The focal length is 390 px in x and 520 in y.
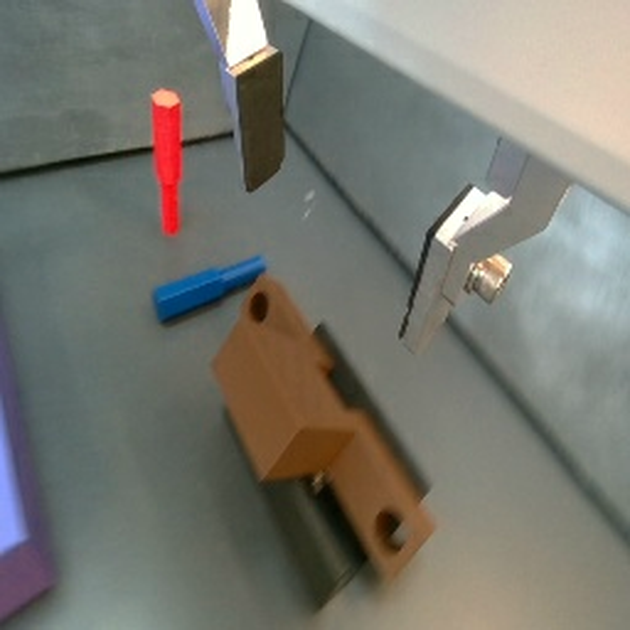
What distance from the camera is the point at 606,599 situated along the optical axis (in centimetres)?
27.0

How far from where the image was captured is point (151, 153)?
0.44m

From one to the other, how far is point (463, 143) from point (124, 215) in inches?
14.02

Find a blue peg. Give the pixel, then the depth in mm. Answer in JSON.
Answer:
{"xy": [207, 291], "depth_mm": 326}

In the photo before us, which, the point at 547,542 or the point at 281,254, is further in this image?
the point at 281,254

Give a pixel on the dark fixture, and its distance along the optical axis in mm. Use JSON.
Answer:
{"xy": [316, 537], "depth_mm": 203}

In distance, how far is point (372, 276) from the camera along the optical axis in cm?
40.6

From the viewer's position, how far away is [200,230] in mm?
388

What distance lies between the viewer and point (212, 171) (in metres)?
0.45

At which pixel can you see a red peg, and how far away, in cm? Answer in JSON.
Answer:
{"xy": [168, 161], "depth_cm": 33.0}

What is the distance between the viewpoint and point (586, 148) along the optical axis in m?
0.06

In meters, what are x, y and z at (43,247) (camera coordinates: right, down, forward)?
(-0.232, -0.046, 0.335)

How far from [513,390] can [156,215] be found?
0.36 metres

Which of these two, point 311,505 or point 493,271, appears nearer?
point 493,271

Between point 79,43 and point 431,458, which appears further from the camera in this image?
point 79,43

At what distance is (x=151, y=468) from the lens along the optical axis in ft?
0.83

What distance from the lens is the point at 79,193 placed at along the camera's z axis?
381 mm

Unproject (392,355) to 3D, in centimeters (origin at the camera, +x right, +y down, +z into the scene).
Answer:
(7.7, 2.6, 35.2)

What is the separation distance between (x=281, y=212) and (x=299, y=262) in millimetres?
63
